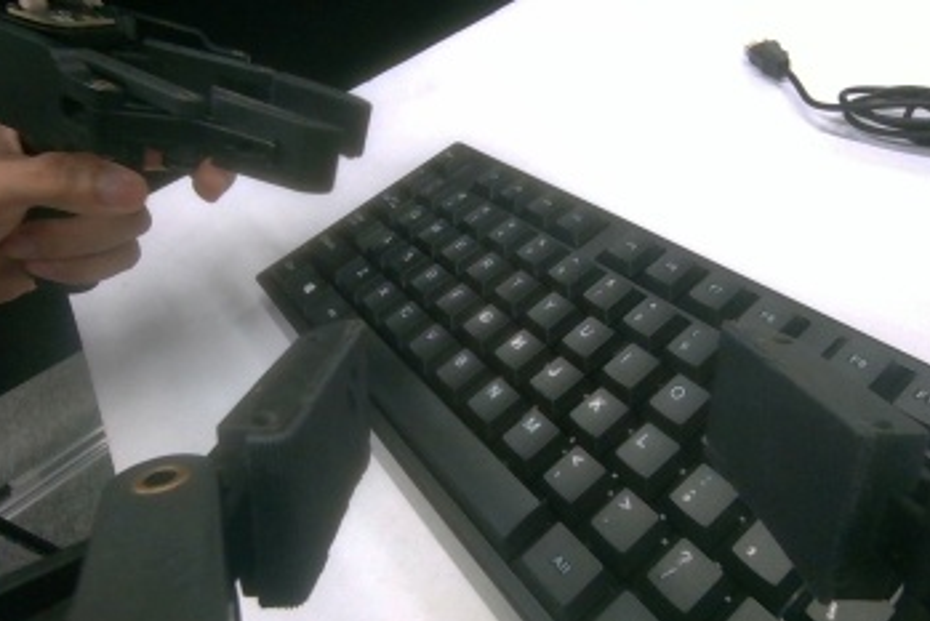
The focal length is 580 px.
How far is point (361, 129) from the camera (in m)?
0.24
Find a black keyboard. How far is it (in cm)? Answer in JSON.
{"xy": [544, 313], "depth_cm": 20.6}
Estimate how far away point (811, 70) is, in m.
0.31
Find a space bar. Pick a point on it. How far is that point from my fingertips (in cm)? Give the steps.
Where the fingertips would meet: at (532, 353), depth ≈ 11.2 cm
Space bar: at (502, 505), depth ≈ 16.3 cm
Forward = object depth - fingertip depth = 16.3 - 11.2 = 5.1 cm
Right of the fingertips ≈ -0.4 cm
Down from the fingertips ≈ 4.5 cm
Distance = √(forward² + right² + down²) = √(5.1² + (-0.4)² + 4.5²) = 6.8 cm
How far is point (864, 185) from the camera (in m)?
0.24
